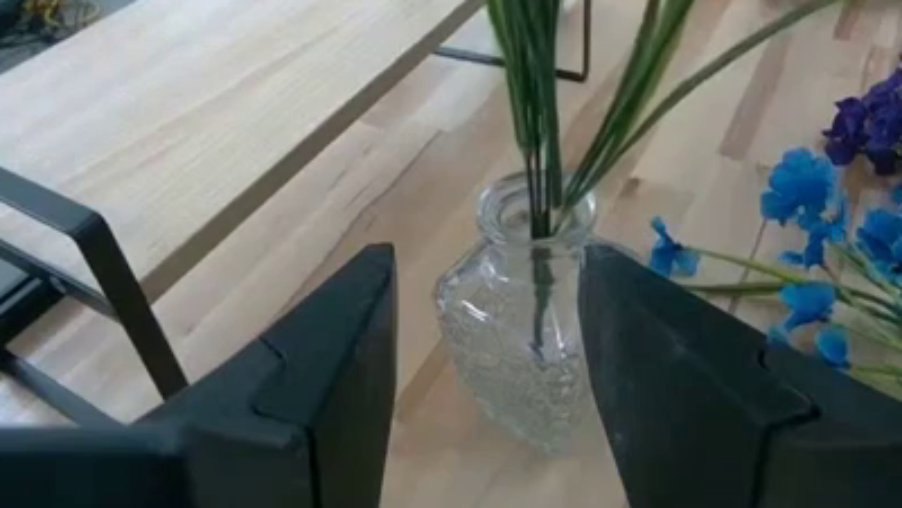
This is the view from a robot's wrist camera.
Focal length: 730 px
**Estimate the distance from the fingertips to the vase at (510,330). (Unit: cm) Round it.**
18 cm

